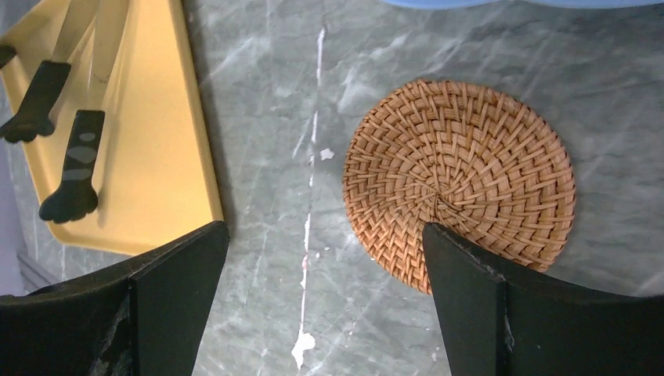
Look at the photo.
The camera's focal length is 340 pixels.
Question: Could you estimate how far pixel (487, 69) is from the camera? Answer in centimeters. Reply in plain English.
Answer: The estimated depth of pixel (487, 69) from the camera is 13.3 cm.

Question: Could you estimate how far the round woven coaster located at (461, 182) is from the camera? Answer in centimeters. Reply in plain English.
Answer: The estimated depth of the round woven coaster located at (461, 182) from the camera is 14.4 cm.

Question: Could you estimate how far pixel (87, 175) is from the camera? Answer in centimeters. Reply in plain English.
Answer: The estimated depth of pixel (87, 175) from the camera is 29.9 cm.

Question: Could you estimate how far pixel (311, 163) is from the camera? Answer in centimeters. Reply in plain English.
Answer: The estimated depth of pixel (311, 163) from the camera is 18.9 cm.

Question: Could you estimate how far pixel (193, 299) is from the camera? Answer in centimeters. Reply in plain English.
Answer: The estimated depth of pixel (193, 299) from the camera is 11.3 cm.

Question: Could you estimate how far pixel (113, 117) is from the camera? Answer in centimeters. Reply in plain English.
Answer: The estimated depth of pixel (113, 117) from the camera is 28.7 cm.

